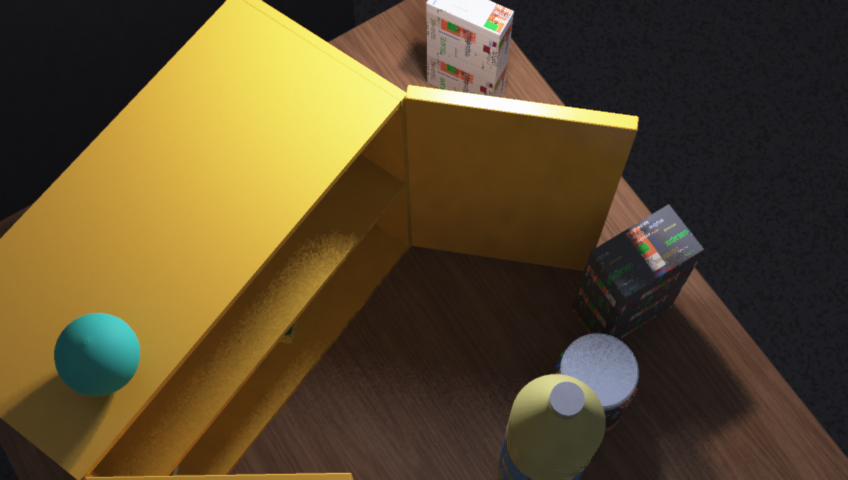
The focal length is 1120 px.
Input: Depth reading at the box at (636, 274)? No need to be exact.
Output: 115 cm or so.
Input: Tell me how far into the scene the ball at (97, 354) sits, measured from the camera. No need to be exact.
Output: Somewhere near 87 cm.
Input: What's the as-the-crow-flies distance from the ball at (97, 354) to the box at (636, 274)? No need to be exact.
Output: About 55 cm.
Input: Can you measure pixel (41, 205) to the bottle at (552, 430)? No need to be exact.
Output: That's roughly 49 cm.
